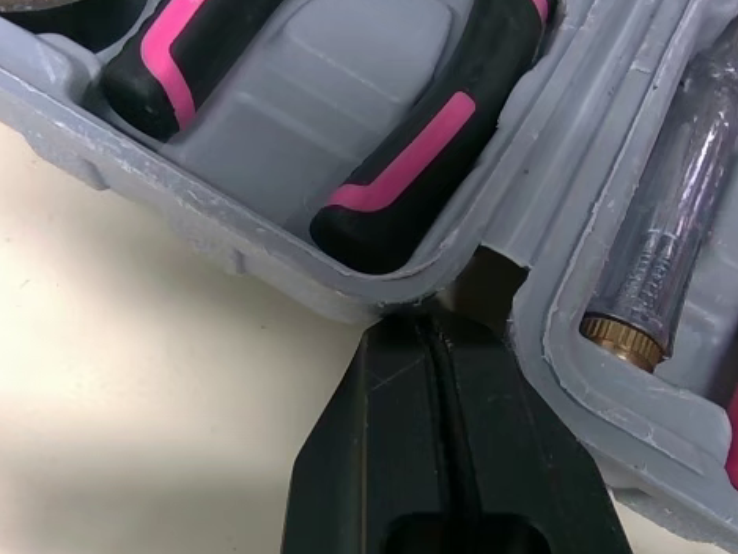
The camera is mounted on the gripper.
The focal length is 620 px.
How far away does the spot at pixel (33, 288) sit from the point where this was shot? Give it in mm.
98 millimeters
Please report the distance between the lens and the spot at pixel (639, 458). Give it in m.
0.078 meters
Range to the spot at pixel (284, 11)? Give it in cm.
11.0 centimeters
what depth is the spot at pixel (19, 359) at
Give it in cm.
9.4 centimeters
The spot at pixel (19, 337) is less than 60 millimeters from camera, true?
no
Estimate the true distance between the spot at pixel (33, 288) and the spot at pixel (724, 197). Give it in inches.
4.5 inches
